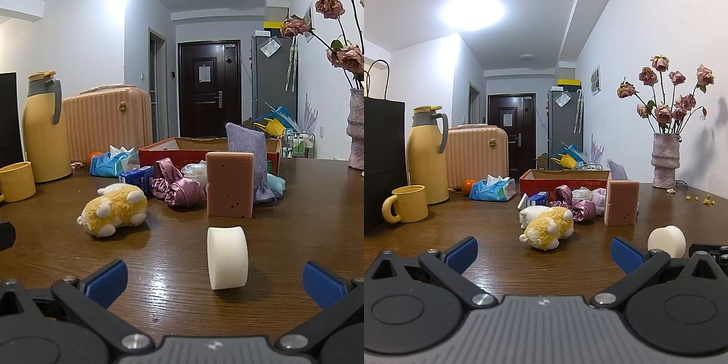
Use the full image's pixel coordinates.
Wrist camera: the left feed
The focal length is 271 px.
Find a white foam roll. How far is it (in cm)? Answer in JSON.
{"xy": [228, 257], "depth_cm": 23.0}
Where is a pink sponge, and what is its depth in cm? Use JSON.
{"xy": [229, 184], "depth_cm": 40.2}
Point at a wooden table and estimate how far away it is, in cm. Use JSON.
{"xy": [342, 227], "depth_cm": 37.7}
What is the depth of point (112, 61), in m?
2.636
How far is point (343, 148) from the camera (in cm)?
148.4
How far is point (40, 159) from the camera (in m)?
0.616
